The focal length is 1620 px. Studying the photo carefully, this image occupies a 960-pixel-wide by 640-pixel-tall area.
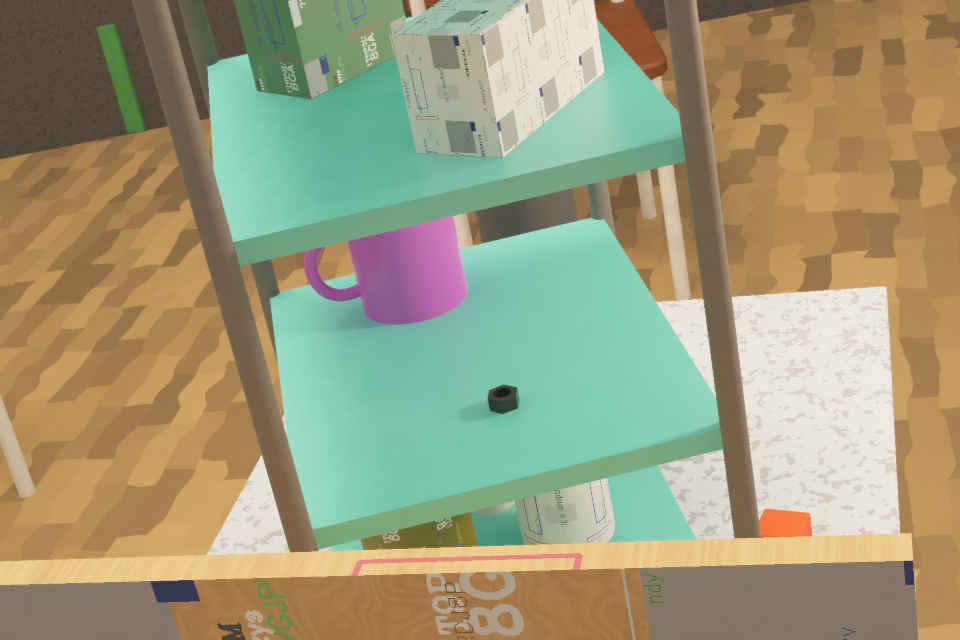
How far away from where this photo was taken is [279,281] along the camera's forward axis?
11.012 ft

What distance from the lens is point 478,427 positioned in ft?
3.506

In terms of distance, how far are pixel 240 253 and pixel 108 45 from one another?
11.540 feet

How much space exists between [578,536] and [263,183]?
1.363 ft

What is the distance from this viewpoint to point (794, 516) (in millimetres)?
1220

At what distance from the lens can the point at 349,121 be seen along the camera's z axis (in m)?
1.049

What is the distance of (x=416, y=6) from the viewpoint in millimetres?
3069

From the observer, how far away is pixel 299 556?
31.19 inches

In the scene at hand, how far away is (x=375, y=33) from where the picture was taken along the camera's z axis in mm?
1132

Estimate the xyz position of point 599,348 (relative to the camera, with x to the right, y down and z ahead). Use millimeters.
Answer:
(84, 20, 1134)

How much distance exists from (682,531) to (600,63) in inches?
16.02

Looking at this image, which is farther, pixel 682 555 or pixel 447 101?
pixel 447 101

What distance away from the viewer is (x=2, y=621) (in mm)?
830

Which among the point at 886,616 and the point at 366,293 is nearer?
the point at 886,616

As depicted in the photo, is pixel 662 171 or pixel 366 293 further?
pixel 662 171

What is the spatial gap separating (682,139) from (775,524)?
1.317 ft

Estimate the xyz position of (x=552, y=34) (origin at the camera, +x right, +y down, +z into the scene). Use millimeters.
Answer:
(44, -173, 980)
